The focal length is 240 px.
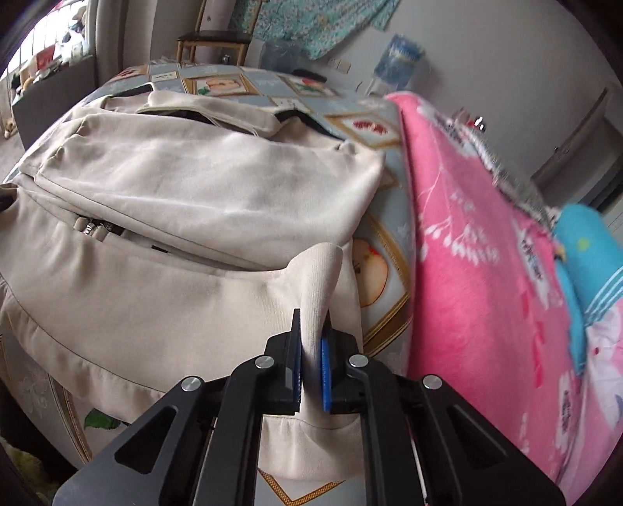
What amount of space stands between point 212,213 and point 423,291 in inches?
8.74

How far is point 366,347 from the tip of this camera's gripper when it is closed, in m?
0.067

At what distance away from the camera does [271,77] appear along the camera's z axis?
0.417m

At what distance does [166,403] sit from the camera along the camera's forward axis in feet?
0.168

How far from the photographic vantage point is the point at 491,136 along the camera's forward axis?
4.918 ft

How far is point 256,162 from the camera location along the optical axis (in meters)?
0.222

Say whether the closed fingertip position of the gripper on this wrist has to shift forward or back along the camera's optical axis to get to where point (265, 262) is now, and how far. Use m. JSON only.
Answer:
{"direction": "forward", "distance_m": 0.038}

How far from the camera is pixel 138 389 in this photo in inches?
4.04

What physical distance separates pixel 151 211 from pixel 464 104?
2.229m

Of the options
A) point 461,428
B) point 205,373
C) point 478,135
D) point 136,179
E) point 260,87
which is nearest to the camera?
point 461,428

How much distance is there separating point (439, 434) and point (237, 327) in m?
0.134

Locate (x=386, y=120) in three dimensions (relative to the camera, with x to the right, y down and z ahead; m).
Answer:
(0.155, -0.272, 0.401)

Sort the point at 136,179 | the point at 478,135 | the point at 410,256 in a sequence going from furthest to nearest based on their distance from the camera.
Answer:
the point at 478,135 → the point at 410,256 → the point at 136,179

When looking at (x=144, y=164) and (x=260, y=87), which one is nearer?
(x=144, y=164)

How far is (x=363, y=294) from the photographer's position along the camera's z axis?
0.193 meters

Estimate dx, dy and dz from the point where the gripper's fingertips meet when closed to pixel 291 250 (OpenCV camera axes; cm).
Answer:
(-1.4, -4.1, 4.3)

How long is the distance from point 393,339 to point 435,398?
12.9 centimetres

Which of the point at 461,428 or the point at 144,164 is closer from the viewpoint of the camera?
the point at 461,428

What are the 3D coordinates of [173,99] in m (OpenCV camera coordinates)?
(-0.182, -0.213, 0.231)

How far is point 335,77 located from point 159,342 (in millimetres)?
2005

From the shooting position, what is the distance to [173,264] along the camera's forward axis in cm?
15.6

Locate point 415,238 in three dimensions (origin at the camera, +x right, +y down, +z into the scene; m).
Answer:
(0.129, -0.024, 0.270)

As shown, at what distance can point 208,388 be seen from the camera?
0.208 feet

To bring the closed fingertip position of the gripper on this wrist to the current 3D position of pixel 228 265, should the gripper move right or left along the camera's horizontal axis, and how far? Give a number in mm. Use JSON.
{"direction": "left", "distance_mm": 61}

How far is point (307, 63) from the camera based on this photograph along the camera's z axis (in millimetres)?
1369

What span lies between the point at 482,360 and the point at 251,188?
11.09 inches
